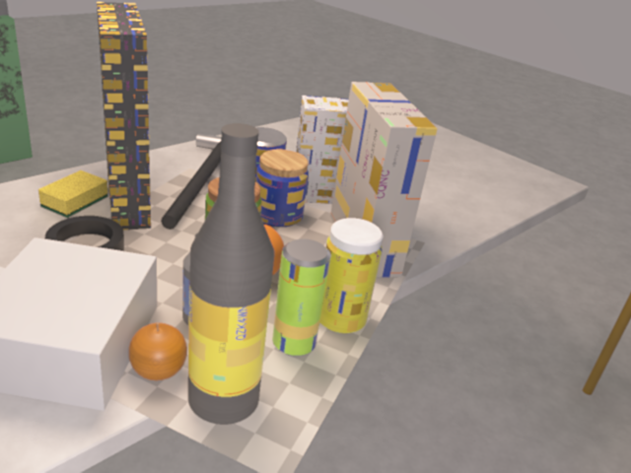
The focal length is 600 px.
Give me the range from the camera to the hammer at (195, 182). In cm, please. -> 98.6
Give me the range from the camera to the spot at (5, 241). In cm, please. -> 81.8
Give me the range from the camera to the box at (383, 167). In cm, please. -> 76.2
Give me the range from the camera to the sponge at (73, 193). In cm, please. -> 89.2
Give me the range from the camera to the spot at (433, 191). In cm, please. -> 112.5
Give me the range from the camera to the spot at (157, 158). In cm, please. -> 110.7
